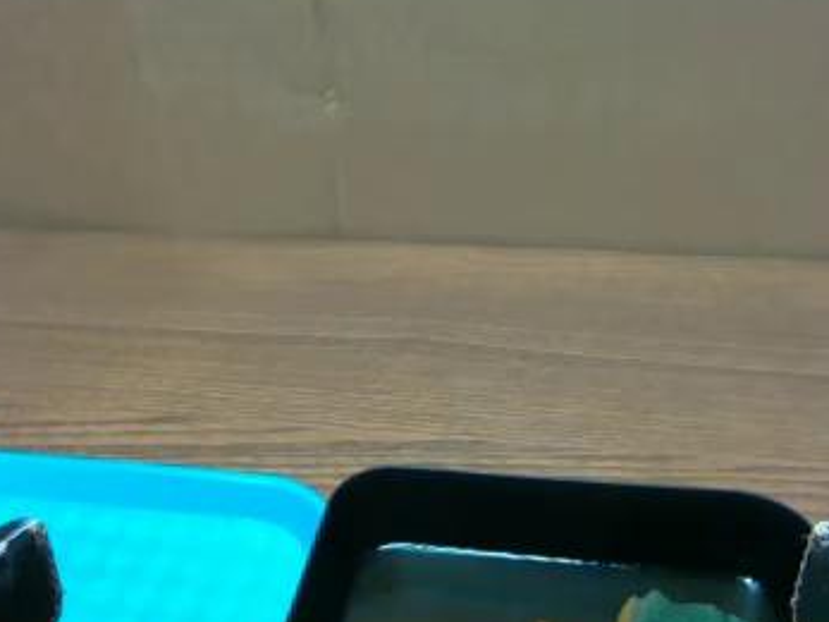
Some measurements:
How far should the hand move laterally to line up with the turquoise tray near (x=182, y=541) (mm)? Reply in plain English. About 110 mm to the left.
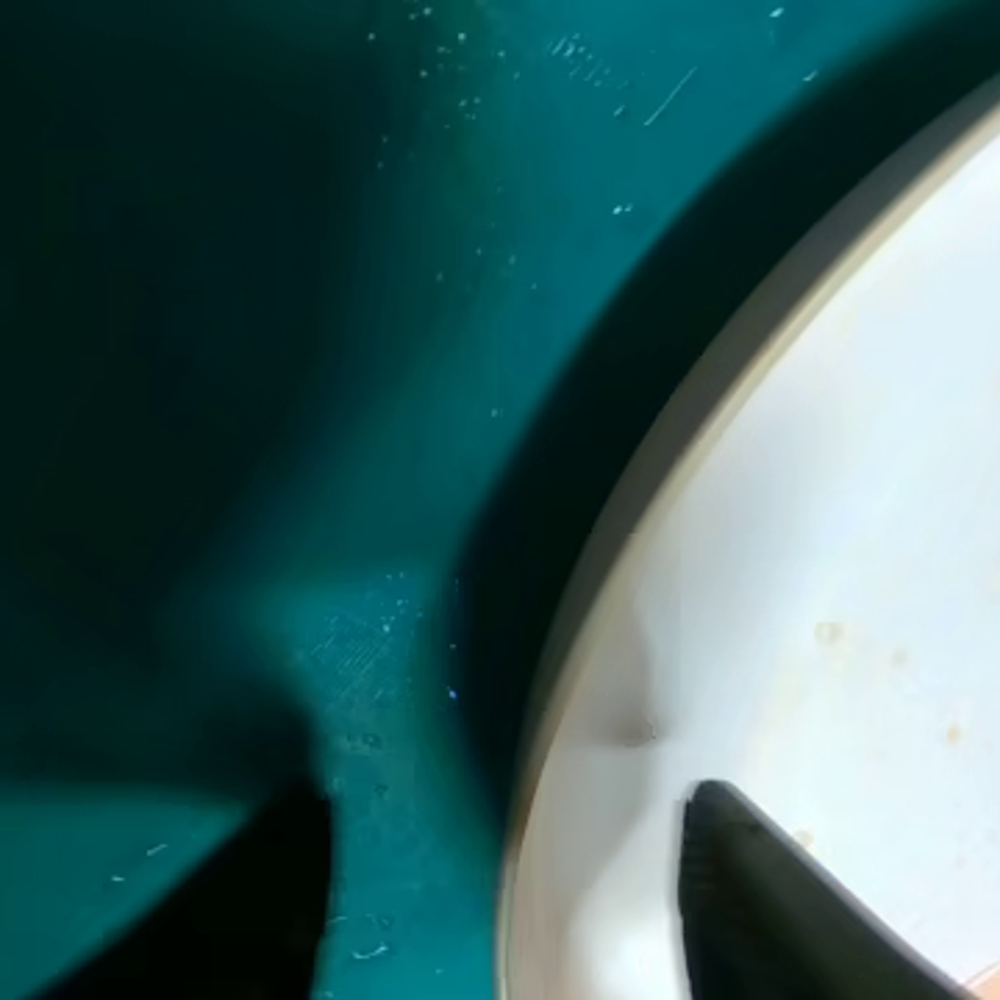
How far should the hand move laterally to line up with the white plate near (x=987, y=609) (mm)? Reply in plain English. About 62 mm to the right.
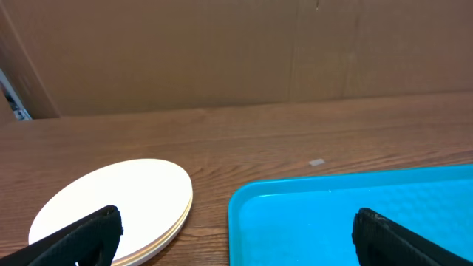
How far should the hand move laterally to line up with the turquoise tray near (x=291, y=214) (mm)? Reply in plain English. About 69 mm to the right.
